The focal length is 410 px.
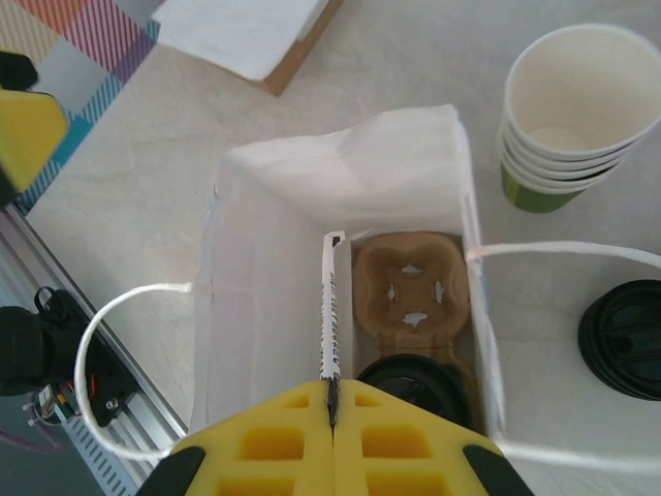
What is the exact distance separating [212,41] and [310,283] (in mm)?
358

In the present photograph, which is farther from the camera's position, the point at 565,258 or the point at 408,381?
the point at 565,258

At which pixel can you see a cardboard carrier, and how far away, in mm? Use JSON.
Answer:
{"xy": [408, 289], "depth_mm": 420}

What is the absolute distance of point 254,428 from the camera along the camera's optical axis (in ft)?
0.230

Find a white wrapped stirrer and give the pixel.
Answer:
(328,310)

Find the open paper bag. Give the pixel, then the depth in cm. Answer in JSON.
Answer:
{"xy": [258, 258], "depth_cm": 24.5}

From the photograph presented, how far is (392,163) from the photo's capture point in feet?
0.712

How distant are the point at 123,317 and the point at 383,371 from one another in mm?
388

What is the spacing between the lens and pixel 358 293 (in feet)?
1.319

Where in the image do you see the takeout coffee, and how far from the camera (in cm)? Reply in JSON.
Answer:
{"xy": [413, 377], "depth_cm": 28.1}

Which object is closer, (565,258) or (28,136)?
(28,136)

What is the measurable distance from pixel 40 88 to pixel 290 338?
22.98 inches

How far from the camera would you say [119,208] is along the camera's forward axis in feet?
1.871

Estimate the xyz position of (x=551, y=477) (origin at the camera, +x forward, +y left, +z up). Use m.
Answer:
(0.352, -0.197, -0.200)

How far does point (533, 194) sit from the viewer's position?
1.073 feet

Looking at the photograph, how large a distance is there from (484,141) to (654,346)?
0.240m

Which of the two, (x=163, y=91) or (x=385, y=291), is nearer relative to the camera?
(x=385, y=291)

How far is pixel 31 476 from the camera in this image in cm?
52.4

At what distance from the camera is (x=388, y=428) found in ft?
0.229

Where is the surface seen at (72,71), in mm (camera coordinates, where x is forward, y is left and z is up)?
(610, 384, 269)

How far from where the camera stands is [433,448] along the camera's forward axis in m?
0.062
